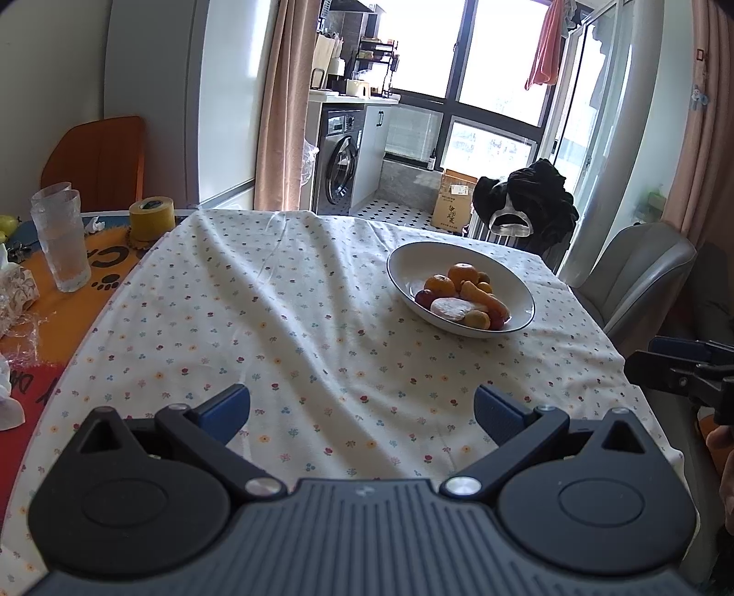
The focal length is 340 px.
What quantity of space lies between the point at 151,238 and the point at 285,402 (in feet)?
1.252

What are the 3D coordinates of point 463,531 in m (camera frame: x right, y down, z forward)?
(0.017, 0.038, 0.046)

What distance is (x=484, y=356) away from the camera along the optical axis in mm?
382

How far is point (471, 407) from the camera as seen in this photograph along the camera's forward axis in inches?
12.45

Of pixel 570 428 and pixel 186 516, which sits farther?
pixel 570 428

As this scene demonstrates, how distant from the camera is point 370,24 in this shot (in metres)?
2.220

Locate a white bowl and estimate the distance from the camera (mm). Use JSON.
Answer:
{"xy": [408, 264], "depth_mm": 476}

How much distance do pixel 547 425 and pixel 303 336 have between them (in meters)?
0.299

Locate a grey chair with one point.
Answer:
(642, 275)

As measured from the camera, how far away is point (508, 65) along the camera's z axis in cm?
205.5

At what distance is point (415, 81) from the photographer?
8.056 feet

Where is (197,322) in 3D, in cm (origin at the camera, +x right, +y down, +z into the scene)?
(-18.2, 1.9, 34.5)

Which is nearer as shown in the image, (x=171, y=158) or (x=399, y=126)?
(x=171, y=158)

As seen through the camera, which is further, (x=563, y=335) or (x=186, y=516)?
(x=563, y=335)

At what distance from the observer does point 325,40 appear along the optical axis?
4.397 feet

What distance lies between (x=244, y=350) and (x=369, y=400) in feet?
0.438

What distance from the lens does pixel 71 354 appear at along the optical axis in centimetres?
26.6

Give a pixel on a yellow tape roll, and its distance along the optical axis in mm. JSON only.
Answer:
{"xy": [152, 219], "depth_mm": 458}

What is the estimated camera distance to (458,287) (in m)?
0.463

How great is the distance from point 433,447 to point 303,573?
0.855ft

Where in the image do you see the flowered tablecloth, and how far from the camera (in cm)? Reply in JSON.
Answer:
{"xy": [285, 312], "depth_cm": 37.6}
